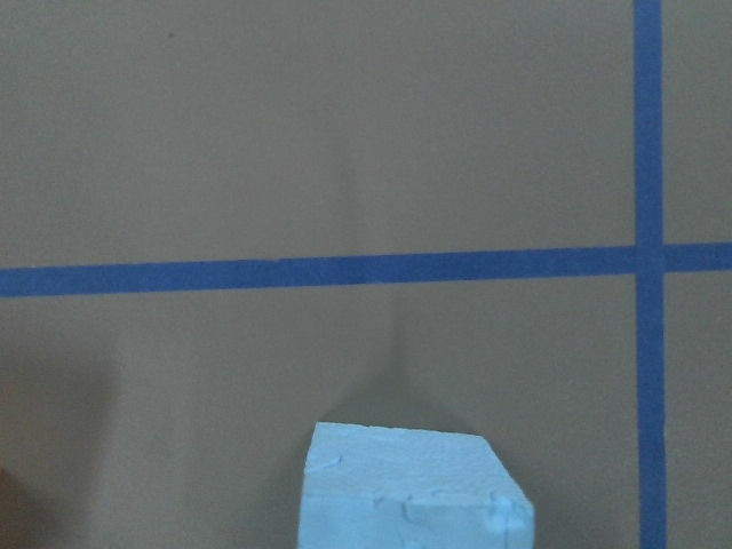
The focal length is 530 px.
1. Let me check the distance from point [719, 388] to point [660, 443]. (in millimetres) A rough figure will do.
29
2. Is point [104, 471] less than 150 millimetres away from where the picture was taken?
No.
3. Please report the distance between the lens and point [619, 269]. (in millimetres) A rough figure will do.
188
